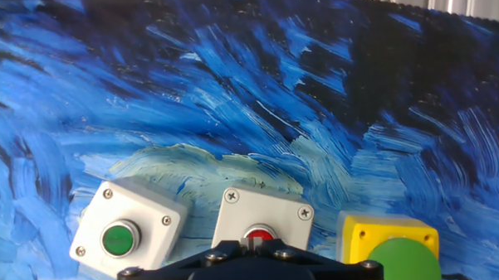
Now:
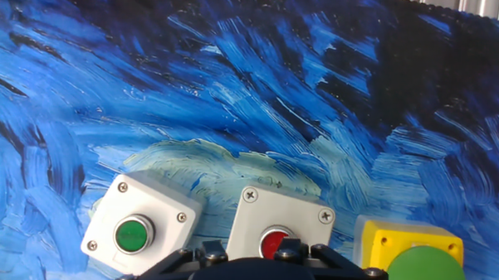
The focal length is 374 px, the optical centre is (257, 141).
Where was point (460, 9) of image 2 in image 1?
[429, 7]
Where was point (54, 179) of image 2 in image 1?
[42, 189]
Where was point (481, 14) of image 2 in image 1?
[450, 11]
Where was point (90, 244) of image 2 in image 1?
[79, 250]
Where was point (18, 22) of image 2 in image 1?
[0, 38]
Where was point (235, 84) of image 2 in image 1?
[215, 89]
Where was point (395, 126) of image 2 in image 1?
[371, 123]
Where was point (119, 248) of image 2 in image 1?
[106, 252]
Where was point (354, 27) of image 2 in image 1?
[328, 29]
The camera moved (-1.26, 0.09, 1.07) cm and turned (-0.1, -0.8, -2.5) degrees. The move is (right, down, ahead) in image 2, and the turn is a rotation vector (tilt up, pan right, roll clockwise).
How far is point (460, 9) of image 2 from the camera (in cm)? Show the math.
Same point in image 1: (429, 7)
Lens distortion: small
With the camera's turn undone = (429, 7) rotated by (0.1, 0.8, 2.5) degrees = (441, 13)
Disparity in x = 441 − 460 = -19 px
Pixels from centre = 441 − 257 = 184 px
Depth = (focal length × move right − pixels from centre × move ahead) / disparity = (374 × (-1.26) − 184 × 1.07) / (-19) = (-471.24 − 196.88) / (-19) = -668.12 / (-19) = 35.2 cm
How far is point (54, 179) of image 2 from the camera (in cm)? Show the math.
Same point in image 1: (42, 189)
Lens distortion: small
With the camera's turn undone = (42, 189) rotated by (0.1, 0.8, 2.5) degrees = (47, 179)
Disparity in x = 47 − 54 = -7 px, too small to triangulate
Estimated depth ≈ 36.2 cm
